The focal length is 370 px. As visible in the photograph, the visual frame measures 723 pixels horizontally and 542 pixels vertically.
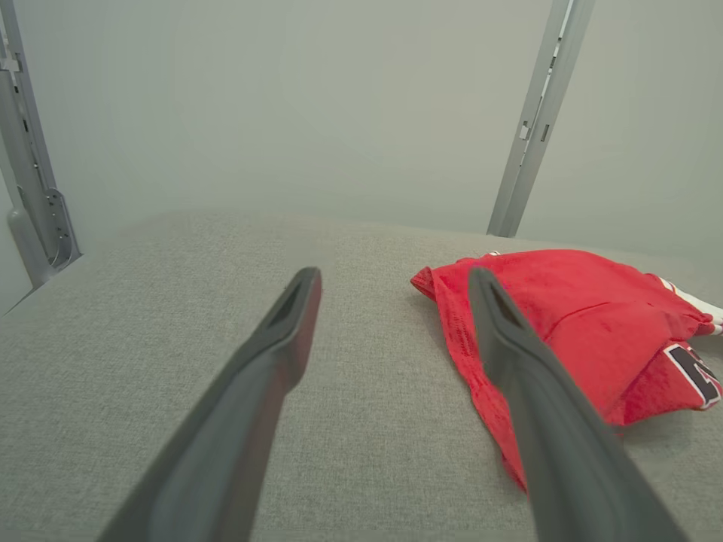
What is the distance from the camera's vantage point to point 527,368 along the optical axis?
73mm

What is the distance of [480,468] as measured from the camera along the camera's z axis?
0.23 metres

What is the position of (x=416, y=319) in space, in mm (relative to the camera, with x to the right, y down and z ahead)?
(50, 44, 336)

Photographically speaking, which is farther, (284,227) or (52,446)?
(284,227)

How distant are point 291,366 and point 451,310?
239mm

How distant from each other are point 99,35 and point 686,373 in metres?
0.95

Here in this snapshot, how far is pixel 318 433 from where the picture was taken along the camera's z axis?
0.788 ft

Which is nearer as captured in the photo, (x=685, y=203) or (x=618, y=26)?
(x=618, y=26)

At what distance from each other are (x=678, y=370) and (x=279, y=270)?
33.9 centimetres

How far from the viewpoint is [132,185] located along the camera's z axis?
0.81 metres

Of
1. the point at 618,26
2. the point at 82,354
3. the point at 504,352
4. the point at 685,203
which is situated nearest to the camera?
the point at 504,352

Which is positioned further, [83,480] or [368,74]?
[368,74]

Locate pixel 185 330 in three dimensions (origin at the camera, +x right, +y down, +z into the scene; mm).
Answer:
(-141, 48, 304)

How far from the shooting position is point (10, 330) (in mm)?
304

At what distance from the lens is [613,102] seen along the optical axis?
27.68 inches

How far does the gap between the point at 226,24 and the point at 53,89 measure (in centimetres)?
36.8

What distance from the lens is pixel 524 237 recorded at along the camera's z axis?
0.87 meters

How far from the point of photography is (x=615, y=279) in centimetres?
31.6

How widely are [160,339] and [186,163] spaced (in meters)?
0.60

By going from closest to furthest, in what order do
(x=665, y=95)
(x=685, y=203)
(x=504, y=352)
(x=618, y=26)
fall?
1. (x=504, y=352)
2. (x=618, y=26)
3. (x=665, y=95)
4. (x=685, y=203)

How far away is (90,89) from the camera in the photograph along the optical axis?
2.319ft

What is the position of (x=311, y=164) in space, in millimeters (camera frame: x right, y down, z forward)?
(-106, -228, 784)

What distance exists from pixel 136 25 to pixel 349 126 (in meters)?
0.42
